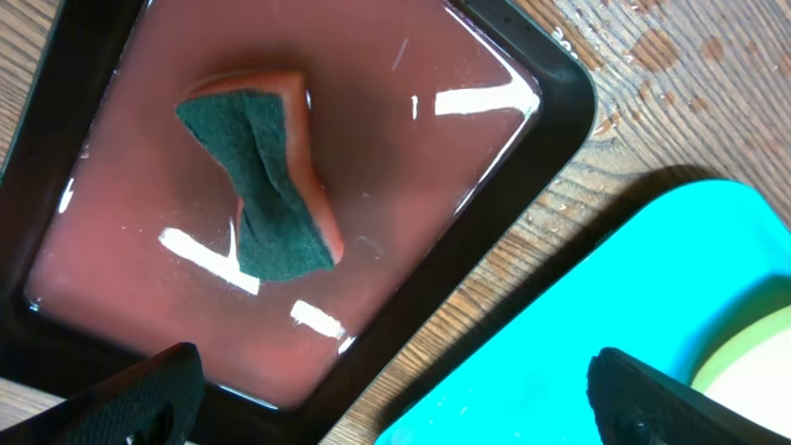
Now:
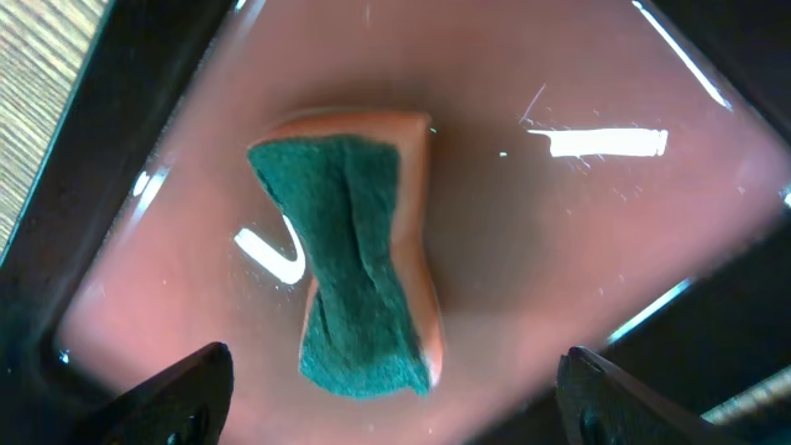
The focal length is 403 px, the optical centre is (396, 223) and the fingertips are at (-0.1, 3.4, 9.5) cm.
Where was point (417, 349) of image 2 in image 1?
[319, 238]
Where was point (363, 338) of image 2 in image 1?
[280, 233]
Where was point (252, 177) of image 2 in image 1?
[181, 126]
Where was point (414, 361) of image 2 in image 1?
[319, 247]
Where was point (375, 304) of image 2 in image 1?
[283, 209]
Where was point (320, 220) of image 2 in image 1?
[235, 150]
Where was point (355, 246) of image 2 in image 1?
[262, 167]
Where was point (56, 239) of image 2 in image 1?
[25, 195]
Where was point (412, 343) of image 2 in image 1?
[315, 234]
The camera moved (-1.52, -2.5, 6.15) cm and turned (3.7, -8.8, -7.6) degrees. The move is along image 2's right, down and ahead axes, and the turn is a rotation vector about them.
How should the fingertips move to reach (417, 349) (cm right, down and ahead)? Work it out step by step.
Same point in image 1: (319, 238)
Lens distortion: small
Without the rotation = (319, 238) rotated by (-3.7, 8.8, 7.6) degrees = (378, 258)
Shift in y = 258 - 349 = -91 px
Pixels from centre = 258 - 223 = 35 px
Depth = (focal length * move down - pixels from centre * move ahead) / shift = (403 * (-2.5) - 35 * 6.15) / (-91) = (-1007.5 - 215.25) / (-91) = -1222.75 / (-91) = 13.4 cm
Right of the camera = (x - centre x) * depth / focal length = (417 - 396) * 13.4 / 403 = 0.7 cm
Down from the camera = (y - centre y) * depth / focal length = (349 - 223) * 13.4 / 403 = 4.2 cm
From the fingertips = (right, down, depth) - fingertips = (0.7, 4.2, 13.4) - (-0.1, 3.4, 9.5) = (0.8, 0.8, 3.9) cm
Between the fingers? no
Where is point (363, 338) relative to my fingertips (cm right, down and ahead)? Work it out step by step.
Same point in image 1: (280, 233)
Lens distortion: small
Without the rotation = (280, 233) rotated by (-3.7, 8.8, 7.6) degrees = (342, 247)
Shift in y = 247 - 338 = -91 px
Pixels from centre = 247 - 223 = 24 px
Depth = (focal length * move down - pixels from centre * move ahead) / shift = (403 * (-2.5) - 24 * 6.15) / (-91) = (-1007.5 - 147.6) / (-91) = -1155.1 / (-91) = 12.7 cm
Right of the camera = (x - centre x) * depth / focal length = (363 - 396) * 12.7 / 403 = -1.0 cm
Down from the camera = (y - centre y) * depth / focal length = (338 - 223) * 12.7 / 403 = 3.6 cm
From the fingertips = (right, down, depth) - fingertips = (-1.0, 3.6, 12.7) - (-0.1, 3.4, 9.5) = (-0.9, 0.2, 3.2) cm
Between the fingers? no
